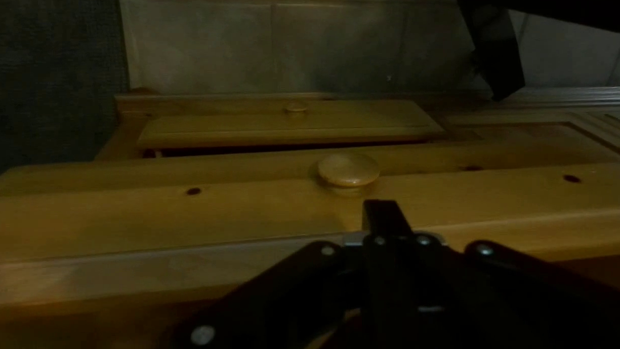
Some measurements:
1. Using depth, how far is point (55, 15) from point (529, 77)?
1.123 m
2. Using depth, how far is point (540, 248) from point (450, 104)?
0.734 m
3. Using depth, how far is point (399, 282) from point (277, 221)?
0.147 m
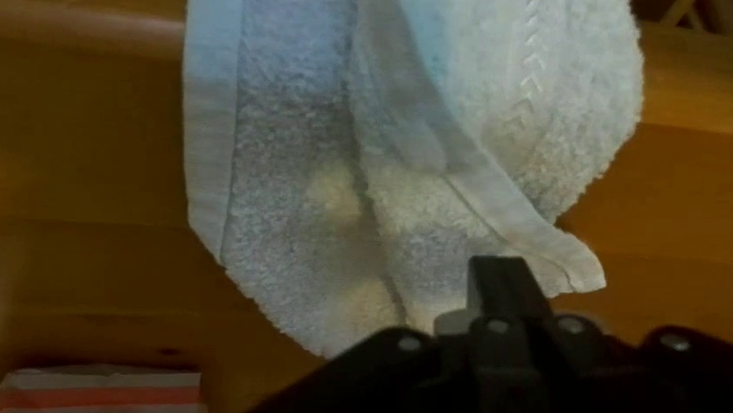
4. Using depth, how far is point (56, 16) from point (266, 14)?
0.048 m
5. Using depth, how far is point (431, 14) from point (274, 405)?
0.105 m
6. Using depth, how far is point (194, 29) from point (564, 85)?
0.101 m
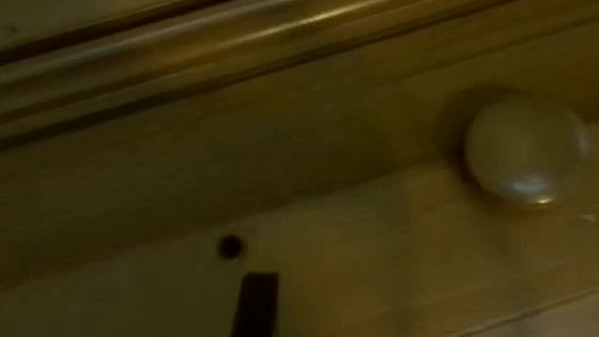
7. Using depth, how far is point (438, 217) from point (406, 305)?
0.035 m
8. Using depth, how far is point (24, 291) from point (149, 162)?
0.064 m
9. Using depth, how far is point (88, 65) from point (104, 8)?
0.027 m
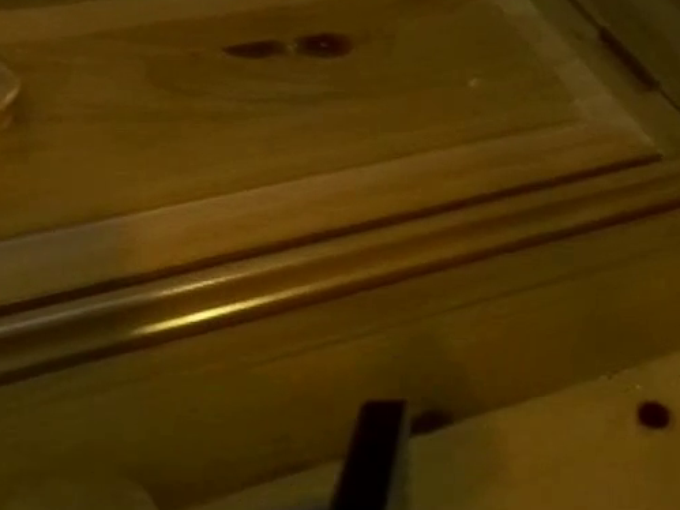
10. Using depth, how far is point (299, 357) from point (434, 197)?
0.095 m
11. Using depth, how far is point (177, 82) from point (270, 428)?
0.176 m
12. Using depth, how far is point (225, 137) from point (323, 77)?
0.057 m
